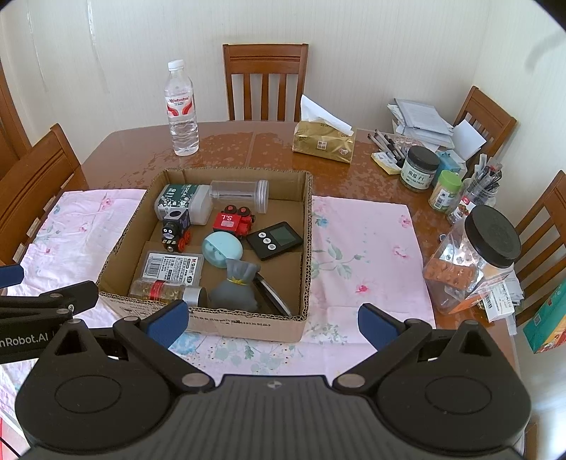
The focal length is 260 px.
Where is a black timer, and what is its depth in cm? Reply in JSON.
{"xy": [275, 240], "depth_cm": 36.9}
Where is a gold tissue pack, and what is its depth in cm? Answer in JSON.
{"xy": [324, 142], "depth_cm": 51.6}
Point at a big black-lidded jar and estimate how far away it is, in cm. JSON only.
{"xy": [471, 258], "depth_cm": 27.2}
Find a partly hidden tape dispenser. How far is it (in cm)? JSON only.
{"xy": [271, 294], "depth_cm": 29.2}
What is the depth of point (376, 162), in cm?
54.6
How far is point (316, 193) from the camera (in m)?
0.477
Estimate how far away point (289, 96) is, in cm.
112.0
